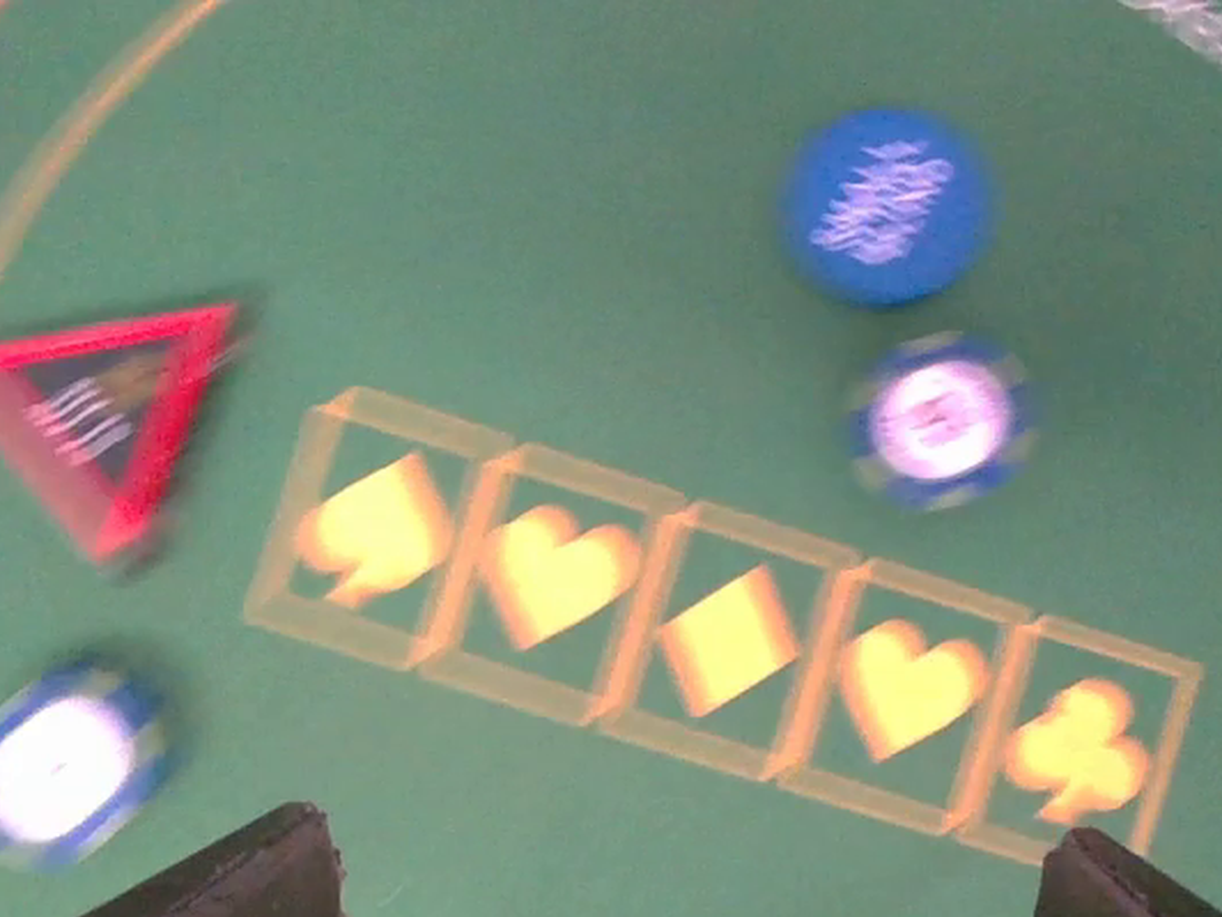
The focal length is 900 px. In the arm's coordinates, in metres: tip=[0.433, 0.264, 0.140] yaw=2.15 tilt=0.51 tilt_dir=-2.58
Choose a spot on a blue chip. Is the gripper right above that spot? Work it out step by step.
Blue chip: pixel (892, 185)
Where the gripper would land: (693, 717)
Offset right in the image ≈ 0.048 m
Offset up in the image ≈ 0.130 m
Image right, in the arm's axes = (cos(yaw), sin(yaw)) = (cos(2.15), sin(2.15)) = (-0.547, 0.837)
Image up, in the arm's axes = (-sin(yaw), cos(yaw)) = (-0.837, -0.547)
Move = offset right × image right + offset up × image up = 0.048 × (-0.547, 0.837) + 0.130 × (-0.837, -0.547) = (-0.135, -0.031) m
Goal = tip + move = (0.433, 0.264) + (-0.135, -0.031) = (0.298, 0.233) m
Distance to move = √((-0.135)² + (-0.031)²) = 0.139 m
Lined up (within 0.02 m)? 0.139 ≥ 0.02, so no
